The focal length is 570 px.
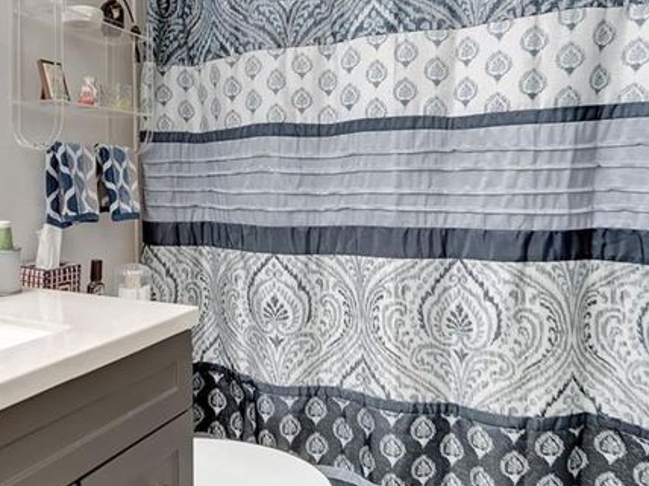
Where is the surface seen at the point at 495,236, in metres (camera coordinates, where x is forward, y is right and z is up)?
(1.68, 0.40, 0.03)

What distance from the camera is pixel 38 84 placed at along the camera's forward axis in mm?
1374

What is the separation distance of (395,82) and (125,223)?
95cm

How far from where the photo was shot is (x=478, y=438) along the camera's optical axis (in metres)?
1.73

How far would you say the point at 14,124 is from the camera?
1.30m

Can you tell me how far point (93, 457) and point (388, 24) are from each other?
1.39 meters

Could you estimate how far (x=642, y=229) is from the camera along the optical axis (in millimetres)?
1605

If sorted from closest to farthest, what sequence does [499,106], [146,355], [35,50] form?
1. [146,355]
2. [35,50]
3. [499,106]

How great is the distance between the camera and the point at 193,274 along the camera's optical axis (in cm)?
192

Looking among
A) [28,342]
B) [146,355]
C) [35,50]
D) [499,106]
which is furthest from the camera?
[499,106]

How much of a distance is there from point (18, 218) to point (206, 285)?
0.72m

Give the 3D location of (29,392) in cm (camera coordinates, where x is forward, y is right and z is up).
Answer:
(68, -38, -19)

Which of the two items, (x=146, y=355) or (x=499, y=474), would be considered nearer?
(x=146, y=355)

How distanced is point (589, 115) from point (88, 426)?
1.38m

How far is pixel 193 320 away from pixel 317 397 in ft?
2.89

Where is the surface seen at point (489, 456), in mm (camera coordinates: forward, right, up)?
(1728, 369, -534)

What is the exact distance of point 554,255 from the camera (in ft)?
5.44

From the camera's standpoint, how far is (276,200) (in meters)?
1.82

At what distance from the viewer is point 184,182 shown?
190 cm

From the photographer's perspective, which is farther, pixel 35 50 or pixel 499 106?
pixel 499 106

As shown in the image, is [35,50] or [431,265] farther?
[431,265]

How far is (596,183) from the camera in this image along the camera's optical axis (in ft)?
5.38

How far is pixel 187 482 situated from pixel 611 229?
1.17 m
